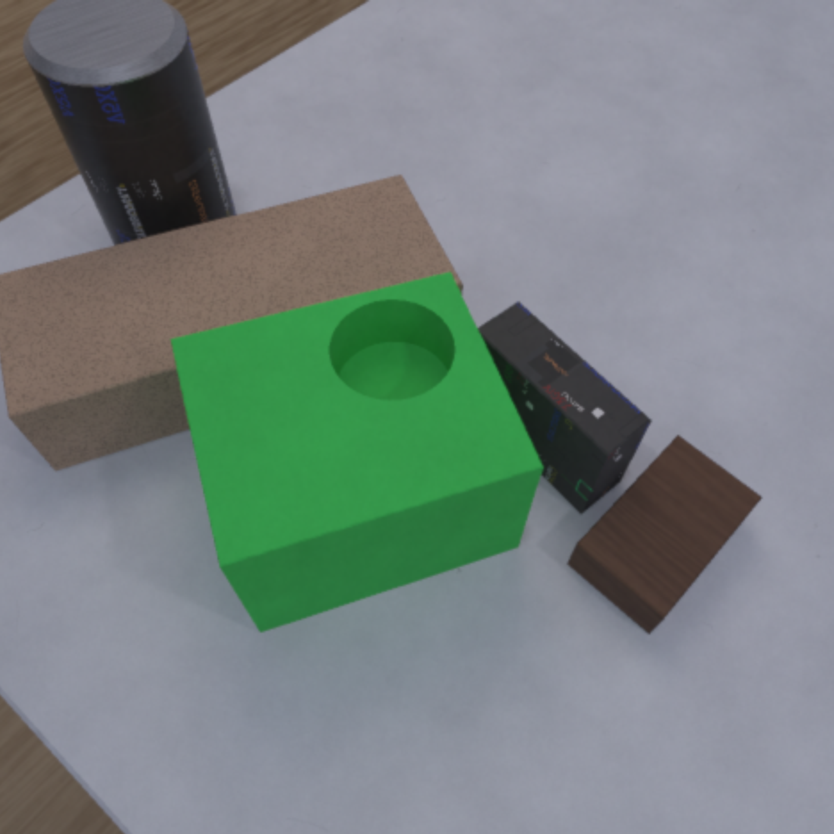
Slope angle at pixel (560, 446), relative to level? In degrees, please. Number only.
90
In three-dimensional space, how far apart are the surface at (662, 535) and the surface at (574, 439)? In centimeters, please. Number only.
5
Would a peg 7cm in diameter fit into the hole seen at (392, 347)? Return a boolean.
false
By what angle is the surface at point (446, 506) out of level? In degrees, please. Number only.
89
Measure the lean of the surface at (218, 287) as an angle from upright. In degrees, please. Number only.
90
